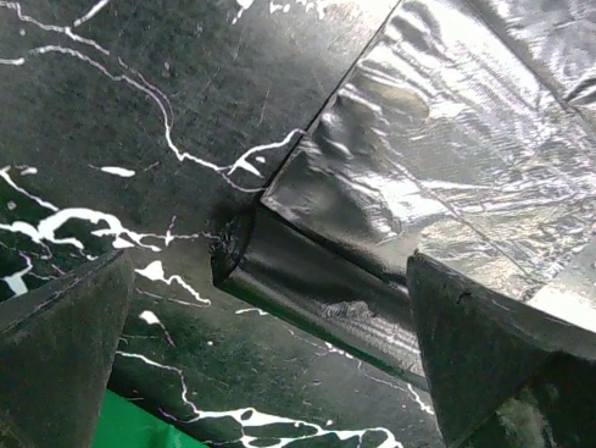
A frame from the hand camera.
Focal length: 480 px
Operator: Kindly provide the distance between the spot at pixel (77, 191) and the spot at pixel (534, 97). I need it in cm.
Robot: 15.3
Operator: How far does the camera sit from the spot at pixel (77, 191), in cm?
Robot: 15.2
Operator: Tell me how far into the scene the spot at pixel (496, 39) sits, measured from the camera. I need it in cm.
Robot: 14.6
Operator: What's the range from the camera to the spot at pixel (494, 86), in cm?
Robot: 15.3
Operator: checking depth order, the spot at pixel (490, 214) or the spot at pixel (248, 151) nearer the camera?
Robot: spot at pixel (248, 151)
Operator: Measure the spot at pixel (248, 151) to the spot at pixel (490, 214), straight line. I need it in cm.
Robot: 9.1
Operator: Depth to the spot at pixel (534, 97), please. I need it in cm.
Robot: 15.7
